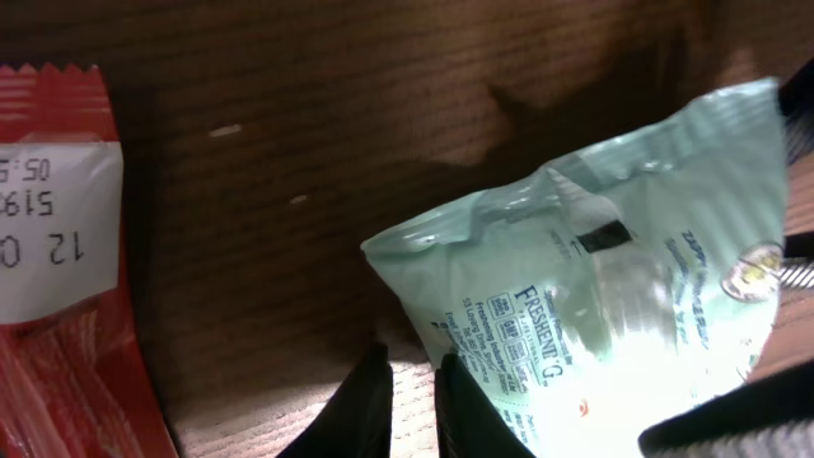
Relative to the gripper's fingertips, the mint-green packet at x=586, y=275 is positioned 0.034 m right, 0.031 m up and 0.005 m back.
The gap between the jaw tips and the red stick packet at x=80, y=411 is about 0.060 m.
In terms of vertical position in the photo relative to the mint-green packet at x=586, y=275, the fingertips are further down.
